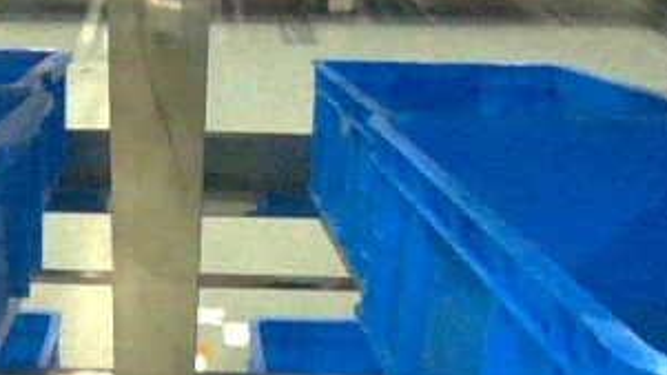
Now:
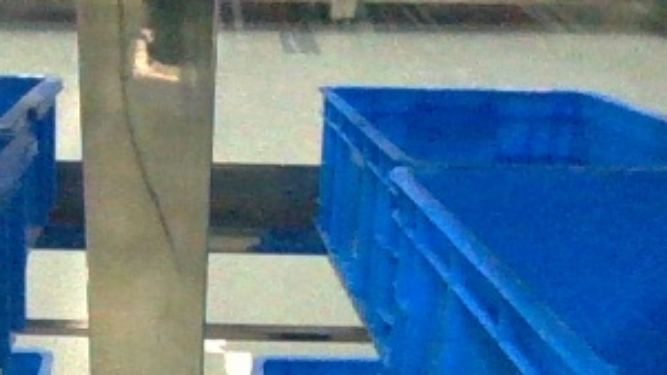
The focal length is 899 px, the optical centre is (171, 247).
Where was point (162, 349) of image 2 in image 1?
[169, 213]
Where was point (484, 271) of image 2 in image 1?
[439, 186]
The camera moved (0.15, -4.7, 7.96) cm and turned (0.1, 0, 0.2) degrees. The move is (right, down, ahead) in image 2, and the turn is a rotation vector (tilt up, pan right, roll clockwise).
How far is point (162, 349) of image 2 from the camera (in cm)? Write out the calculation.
Match in image 1: (169, 213)
Lens distortion: small
With the camera's turn undone = (169, 213) rotated by (-0.1, 0, -0.2) degrees = (169, 215)
Shift in y = 215 − 349 = -134 px
Pixels from centre = 215 − 247 = -32 px
Depth = (focal length × move down − pixels from centre × move ahead) / shift = (899 × (-4.7) − (-32) × 7.96) / (-134) = (-4225.3 − (-254.72)) / (-134) = -3970.58 / (-134) = 29.6 cm
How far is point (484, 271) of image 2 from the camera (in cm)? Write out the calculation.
Match in image 1: (439, 186)
Lens distortion: small
With the camera's turn undone = (439, 186) rotated by (-0.1, 0, -0.2) degrees = (439, 187)
Shift in y = 187 − 271 = -84 px
Pixels from centre = 187 − 247 = -60 px
Depth = (focal length × move down − pixels from centre × move ahead) / shift = (899 × (-4.7) − (-60) × 7.96) / (-84) = (-4225.3 − (-477.6)) / (-84) = -3747.7 / (-84) = 44.6 cm
